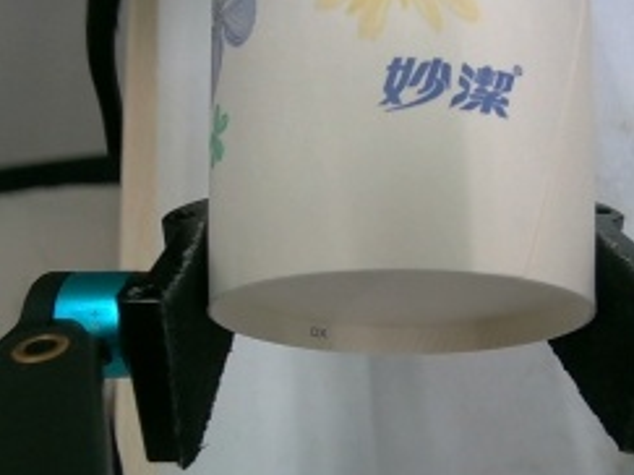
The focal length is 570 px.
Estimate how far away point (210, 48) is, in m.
0.256
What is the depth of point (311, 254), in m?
0.071
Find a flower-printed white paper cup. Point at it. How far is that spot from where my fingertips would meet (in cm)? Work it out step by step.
Where the fingertips would meet: pixel (385, 312), depth: about 11.2 cm
Flower-printed white paper cup: pixel (405, 178), depth: about 7.0 cm
Forward = object depth - fingertip depth = 7.0 - 11.2 = -4.2 cm
Right of the fingertips: about -0.1 cm
Down from the fingertips: about -1.9 cm
Distance = sqrt(forward^2 + right^2 + down^2) = sqrt((-4.2)^2 + (-0.1)^2 + (-1.9)^2) = 4.6 cm
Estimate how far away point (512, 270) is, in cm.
7.1
